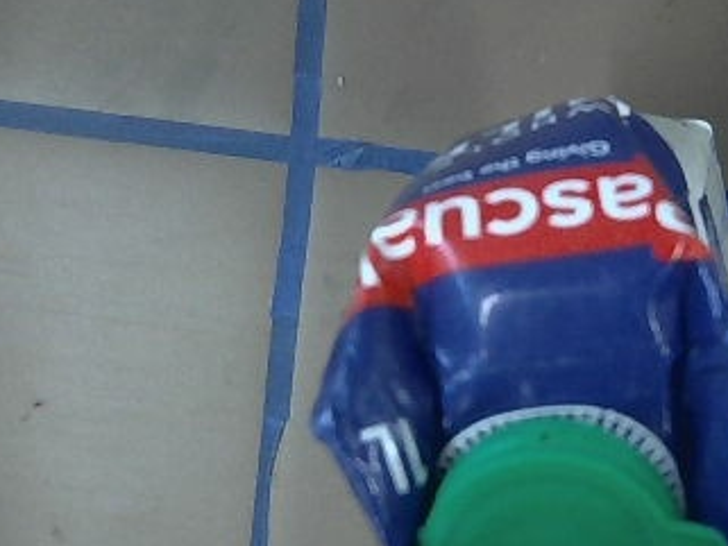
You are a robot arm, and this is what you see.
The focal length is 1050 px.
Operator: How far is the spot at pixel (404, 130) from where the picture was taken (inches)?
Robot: 14.9 inches.
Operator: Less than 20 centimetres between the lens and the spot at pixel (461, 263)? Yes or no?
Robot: Yes.
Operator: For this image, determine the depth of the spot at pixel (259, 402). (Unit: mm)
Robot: 406 millimetres.
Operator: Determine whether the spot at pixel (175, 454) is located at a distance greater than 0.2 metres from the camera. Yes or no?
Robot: Yes.
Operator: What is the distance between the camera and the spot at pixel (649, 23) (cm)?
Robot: 35.6 centimetres.
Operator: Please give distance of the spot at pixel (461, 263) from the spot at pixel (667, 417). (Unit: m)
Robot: 0.033 metres.
